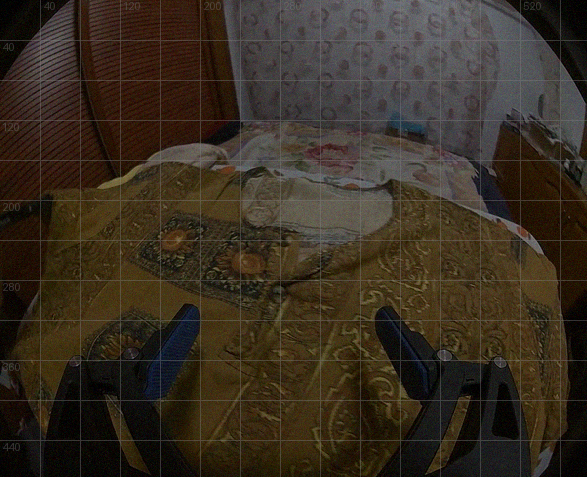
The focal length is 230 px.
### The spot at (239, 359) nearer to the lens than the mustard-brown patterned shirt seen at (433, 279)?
Yes.

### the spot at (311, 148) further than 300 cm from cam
No.

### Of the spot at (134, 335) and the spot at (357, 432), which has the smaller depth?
The spot at (357, 432).

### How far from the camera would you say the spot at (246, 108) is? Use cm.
198.4 cm.

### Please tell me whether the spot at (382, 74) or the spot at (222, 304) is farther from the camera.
The spot at (382, 74).

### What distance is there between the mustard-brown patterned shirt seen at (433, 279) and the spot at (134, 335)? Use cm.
24.8 cm.

